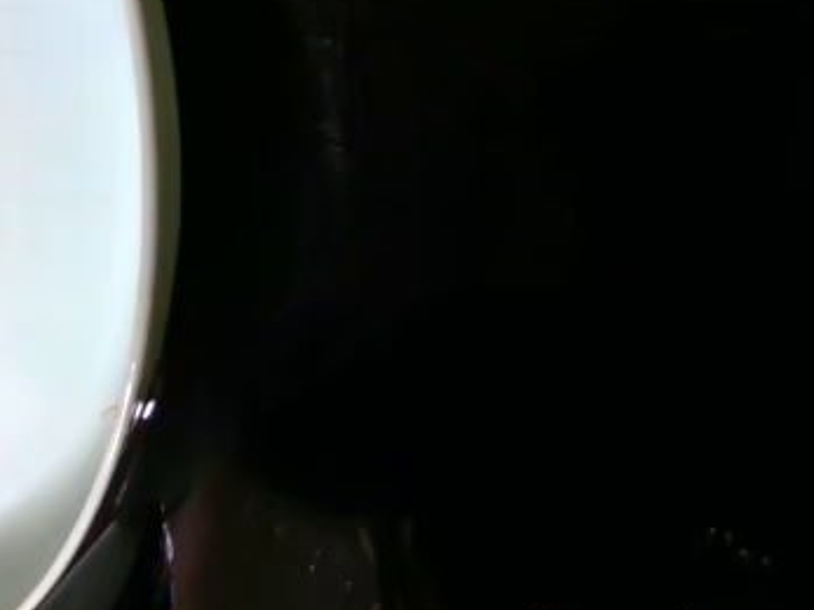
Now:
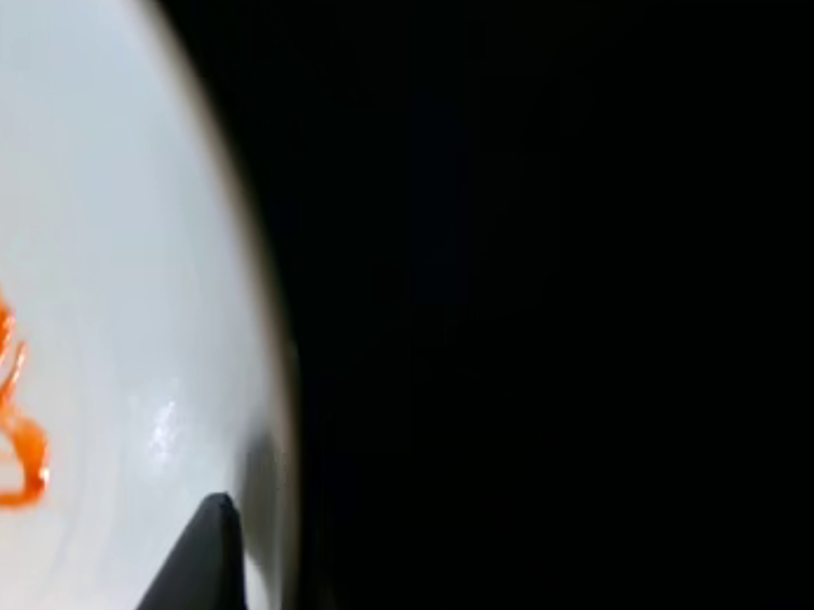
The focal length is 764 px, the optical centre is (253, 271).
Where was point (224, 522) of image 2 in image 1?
on the gripper
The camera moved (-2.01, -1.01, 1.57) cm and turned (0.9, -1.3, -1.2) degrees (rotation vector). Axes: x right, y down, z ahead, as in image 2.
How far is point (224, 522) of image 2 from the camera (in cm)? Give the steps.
Same point in image 1: it moves with the camera, so can't triangulate
Depth by eye ≈ 8.3 cm
